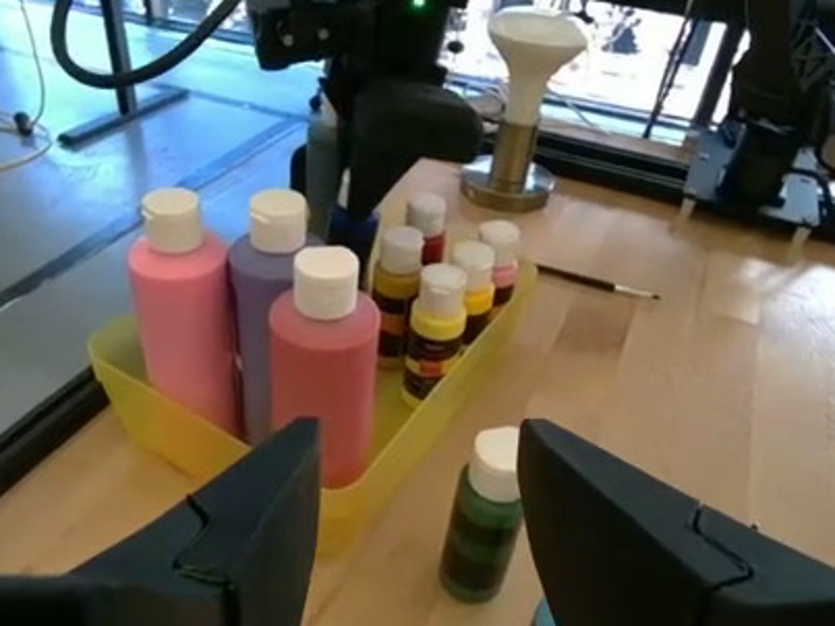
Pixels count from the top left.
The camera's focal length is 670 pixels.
Q1. How far must the arm move sideways so the gripper is aligned with the green bottle at [485, 517], in mm?
A1. Measured left/right from the fingertips, the green bottle at [485, 517] sits 47 millimetres to the right.

Q2. Left or right of the gripper: the yellow tray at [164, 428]?
A2. To center on the yellow tray, the arm must translate left.

Q3. How far forward must the end effector still travel before its fingertips draw level with the yellow tray, in mm?
A3. To be level with the yellow tray, the gripper must still advance 234 millimetres.

Q4. Moving forward 340 millimetres along where it's aimed, does the hand stay short of the green bottle at [485, 517]? Answer yes or no.
A4. no

